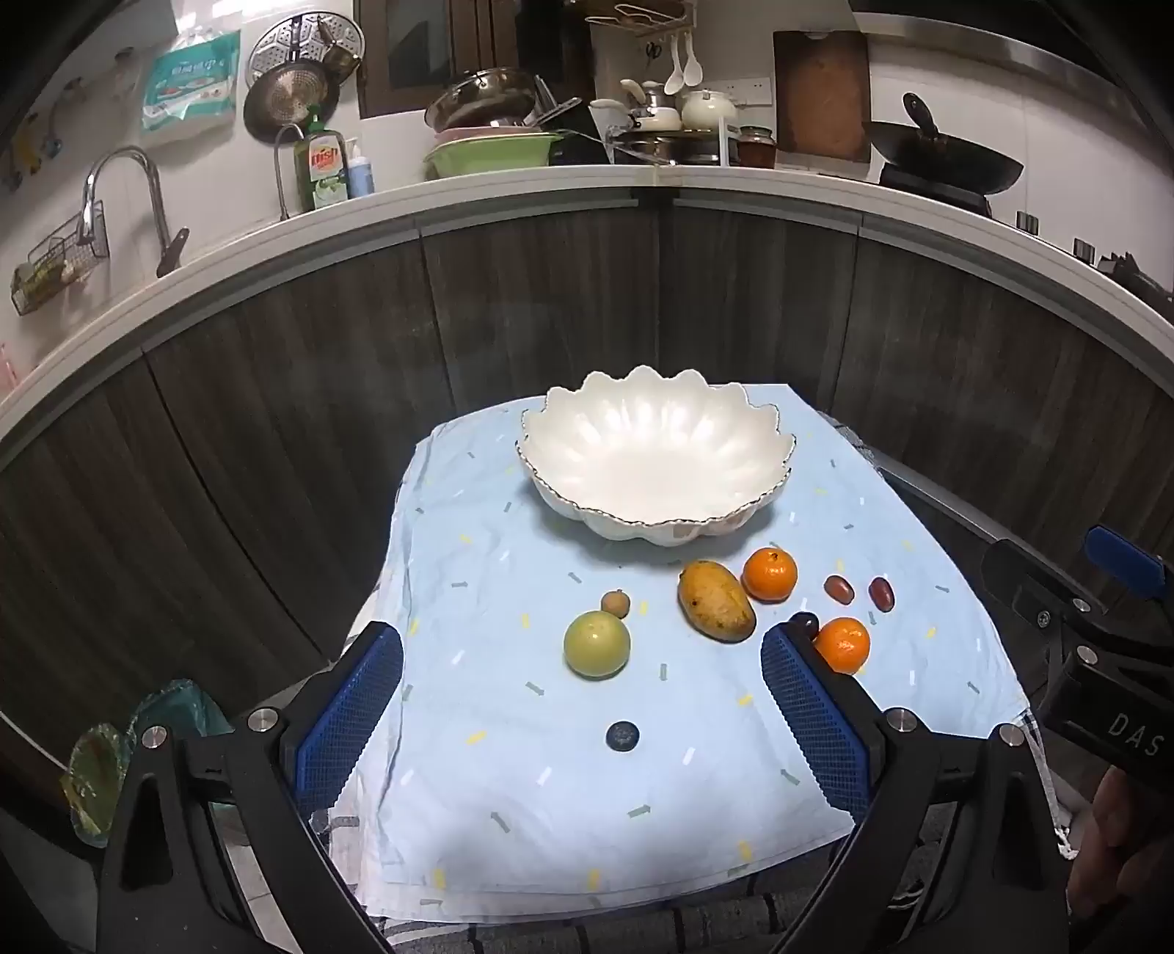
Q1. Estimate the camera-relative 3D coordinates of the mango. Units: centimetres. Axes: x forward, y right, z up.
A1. (32.1, 10.1, -7.8)

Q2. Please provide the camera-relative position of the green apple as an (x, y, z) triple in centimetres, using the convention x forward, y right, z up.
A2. (29.3, 1.1, -10.0)

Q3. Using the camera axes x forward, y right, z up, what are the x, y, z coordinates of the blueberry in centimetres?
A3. (26.2, 2.7, -15.5)

